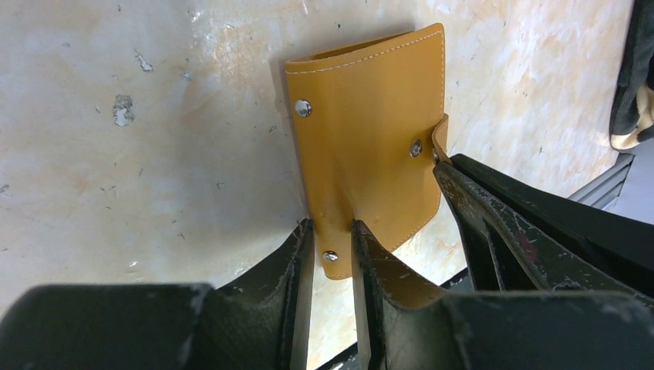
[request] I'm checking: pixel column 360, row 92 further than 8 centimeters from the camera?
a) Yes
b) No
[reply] a) Yes
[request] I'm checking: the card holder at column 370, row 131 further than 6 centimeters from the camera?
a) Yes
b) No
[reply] a) Yes
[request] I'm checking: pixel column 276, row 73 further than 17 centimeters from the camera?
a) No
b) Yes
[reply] a) No
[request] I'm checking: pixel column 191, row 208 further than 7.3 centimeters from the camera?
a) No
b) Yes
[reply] b) Yes
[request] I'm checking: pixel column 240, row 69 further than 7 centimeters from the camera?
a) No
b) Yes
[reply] b) Yes
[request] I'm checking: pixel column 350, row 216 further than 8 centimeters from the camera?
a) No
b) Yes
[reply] b) Yes
